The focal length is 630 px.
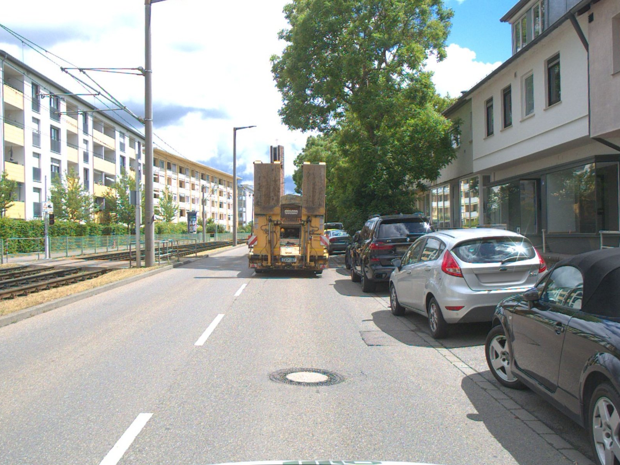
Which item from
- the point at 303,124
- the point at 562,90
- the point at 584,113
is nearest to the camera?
the point at 584,113

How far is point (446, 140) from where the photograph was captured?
2852cm

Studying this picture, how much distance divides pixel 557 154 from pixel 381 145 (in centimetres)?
852

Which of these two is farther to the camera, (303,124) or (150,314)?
(303,124)

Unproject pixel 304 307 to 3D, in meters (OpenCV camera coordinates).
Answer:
(-0.11, 1.40, 12.32)

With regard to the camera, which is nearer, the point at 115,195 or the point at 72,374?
the point at 72,374

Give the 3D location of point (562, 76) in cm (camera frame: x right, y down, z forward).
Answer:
(711, -418, 1770)

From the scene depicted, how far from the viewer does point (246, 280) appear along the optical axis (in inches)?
728

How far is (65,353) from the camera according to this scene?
7.71 metres

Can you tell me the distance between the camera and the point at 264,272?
21.4m

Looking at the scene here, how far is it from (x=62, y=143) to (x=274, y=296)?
4840 centimetres

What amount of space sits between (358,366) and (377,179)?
21.1 metres

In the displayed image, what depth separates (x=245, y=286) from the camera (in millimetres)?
16491

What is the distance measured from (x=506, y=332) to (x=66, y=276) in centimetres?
1915

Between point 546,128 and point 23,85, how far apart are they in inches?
1692

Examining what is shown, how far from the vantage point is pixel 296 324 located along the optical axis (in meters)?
10.2

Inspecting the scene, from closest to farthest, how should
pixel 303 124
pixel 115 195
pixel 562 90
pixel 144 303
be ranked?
pixel 144 303
pixel 562 90
pixel 303 124
pixel 115 195

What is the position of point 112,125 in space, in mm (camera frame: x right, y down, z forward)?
(-22664, -11700, 71562)

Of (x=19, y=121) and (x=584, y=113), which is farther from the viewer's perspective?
(x=19, y=121)

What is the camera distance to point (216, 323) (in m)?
10.1

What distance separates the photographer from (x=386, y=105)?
2487 centimetres

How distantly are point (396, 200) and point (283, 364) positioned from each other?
22251 mm

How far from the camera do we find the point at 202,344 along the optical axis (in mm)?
8328
